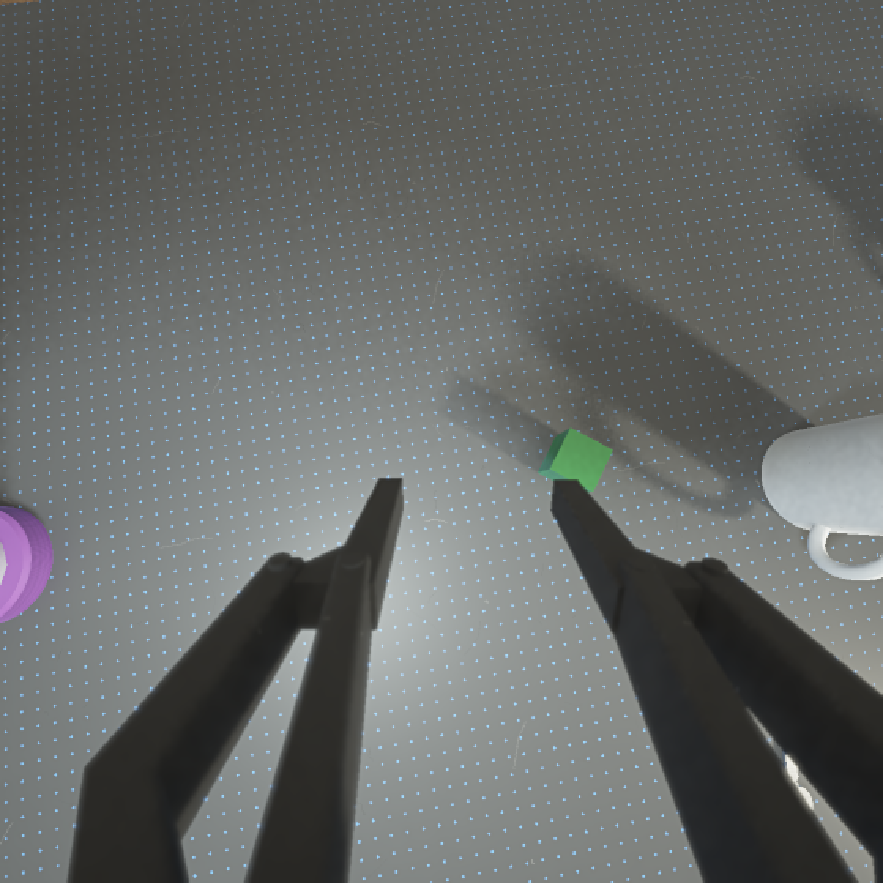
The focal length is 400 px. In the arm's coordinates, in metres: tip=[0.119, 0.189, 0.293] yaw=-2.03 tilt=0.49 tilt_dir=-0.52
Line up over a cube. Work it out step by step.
Cube: at (576, 459)
Where the gripper would land: (450, 499)
Gap right in the image ≈ 0.092 m
Gap up in the image ≈ 0.030 m
Image right, in the arm's axes = (cos(yaw), sin(yaw)) = (cos(-2.03), sin(-2.03)) = (-0.443, -0.896)
Image up, in the arm's axes = (-sin(yaw), cos(yaw)) = (0.896, -0.443)
Move = gap right × image right + gap up × image up = 0.092 × (-0.443, -0.896) + 0.030 × (0.896, -0.443) = (-0.014, -0.096) m
New position = tip + move = (0.119, 0.189) + (-0.014, -0.096) = (0.105, 0.093) m
Length of the move = √((-0.014)² + (-0.096)²) = 0.097 m
Already lined up (within 0.02 m)? 0.097 ≥ 0.02, so no
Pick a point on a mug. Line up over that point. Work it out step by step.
Mug: at (830, 486)
Where the gripper would land: (450, 499)
Gap right in the image ≈ 0.263 m
Gap up in the image ≈ 0.012 m
Image right, in the arm's axes = (cos(yaw), sin(yaw)) = (cos(-2.03), sin(-2.03)) = (-0.443, -0.896)
Image up, in the arm's axes = (-sin(yaw), cos(yaw)) = (0.896, -0.443)
Move = gap right × image right + gap up × image up = 0.263 × (-0.443, -0.896) + 0.012 × (0.896, -0.443) = (-0.106, -0.241) m
New position = tip + move = (0.119, 0.189) + (-0.106, -0.241) = (0.013, -0.052) m
Length of the move = √((-0.106)² + (-0.241)²) = 0.263 m
Already lined up (within 0.02 m)? 0.263 ≥ 0.02, so no
